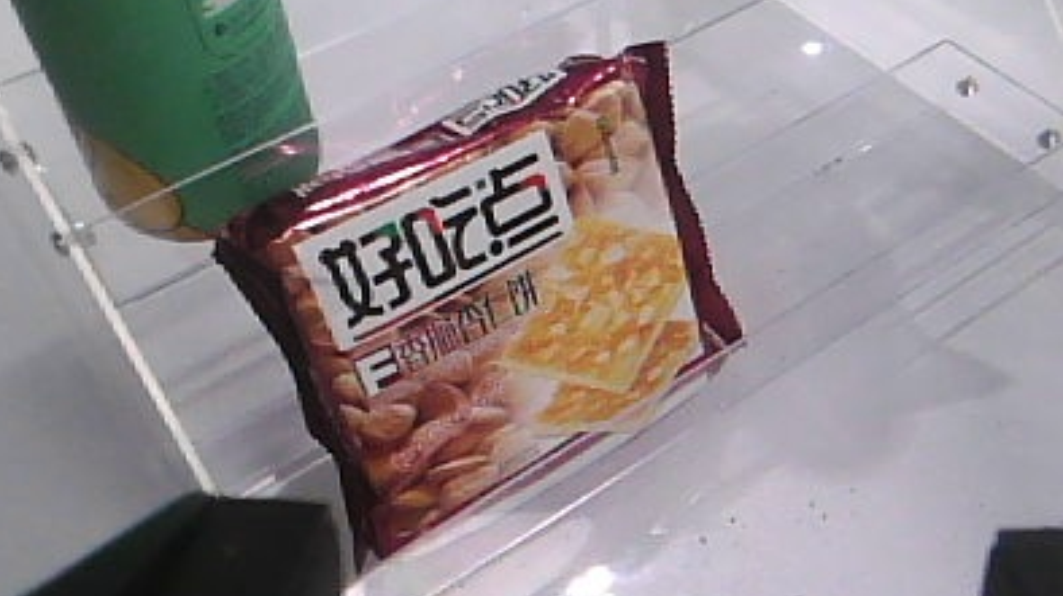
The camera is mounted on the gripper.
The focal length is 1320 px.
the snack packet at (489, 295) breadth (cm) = 13.3
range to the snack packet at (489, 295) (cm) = 38.4
